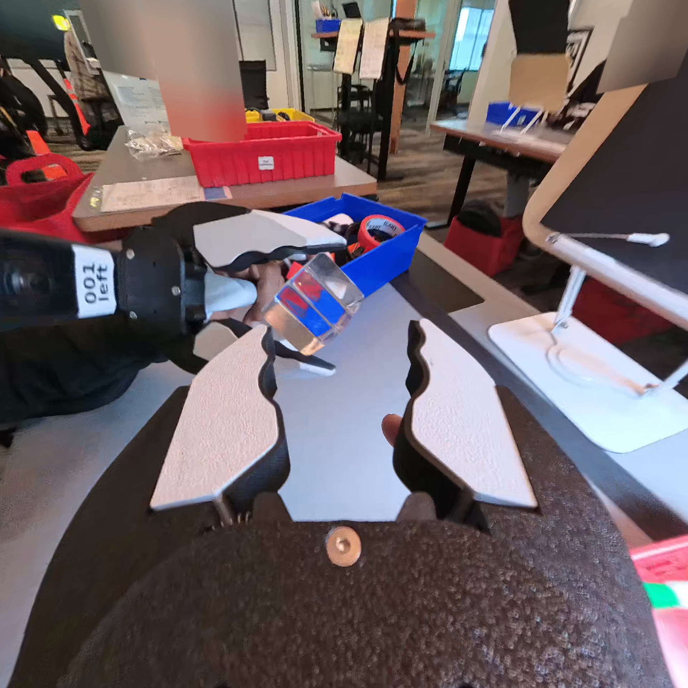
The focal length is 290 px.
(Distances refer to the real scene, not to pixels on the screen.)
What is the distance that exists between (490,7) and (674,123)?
20.145 feet

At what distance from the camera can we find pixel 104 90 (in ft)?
7.250

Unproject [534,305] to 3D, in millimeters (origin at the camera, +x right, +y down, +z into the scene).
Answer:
(1133, -227, 1717)

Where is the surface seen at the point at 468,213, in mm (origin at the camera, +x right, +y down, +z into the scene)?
(763, -802, 1768)

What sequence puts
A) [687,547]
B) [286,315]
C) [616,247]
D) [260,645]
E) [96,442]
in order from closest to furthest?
[260,645], [286,315], [687,547], [616,247], [96,442]

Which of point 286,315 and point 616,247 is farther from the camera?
point 616,247

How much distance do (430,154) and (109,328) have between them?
16.665 ft

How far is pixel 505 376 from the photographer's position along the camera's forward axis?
0.404 m

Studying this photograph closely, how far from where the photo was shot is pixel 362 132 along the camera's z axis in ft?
10.773

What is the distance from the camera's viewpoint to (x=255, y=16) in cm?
498.3

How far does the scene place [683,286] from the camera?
264 mm

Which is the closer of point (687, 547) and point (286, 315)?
point (286, 315)

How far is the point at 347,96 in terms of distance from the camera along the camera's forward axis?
3.277 m

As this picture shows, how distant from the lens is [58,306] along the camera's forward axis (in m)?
0.150

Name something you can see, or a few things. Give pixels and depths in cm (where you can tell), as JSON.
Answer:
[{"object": "red crate", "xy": [260, 156], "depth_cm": 77.4}, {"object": "cube", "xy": [316, 297], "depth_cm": 15.8}, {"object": "grey table", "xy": [353, 428], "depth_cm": 34.5}, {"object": "blue bin", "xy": [383, 242]}]

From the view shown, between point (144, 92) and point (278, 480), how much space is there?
156.8cm

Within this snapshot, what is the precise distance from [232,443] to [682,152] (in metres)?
0.449

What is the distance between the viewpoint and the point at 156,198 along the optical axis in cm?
70.9
